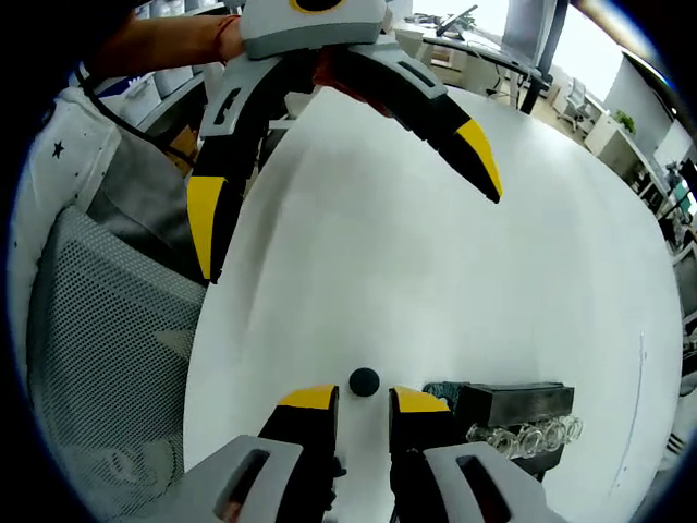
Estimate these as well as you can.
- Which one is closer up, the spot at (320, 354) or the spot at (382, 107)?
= spot at (382, 107)
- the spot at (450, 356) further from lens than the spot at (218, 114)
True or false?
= True.
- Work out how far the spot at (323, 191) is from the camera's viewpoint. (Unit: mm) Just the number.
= 201
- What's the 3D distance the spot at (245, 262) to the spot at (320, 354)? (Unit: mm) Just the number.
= 98
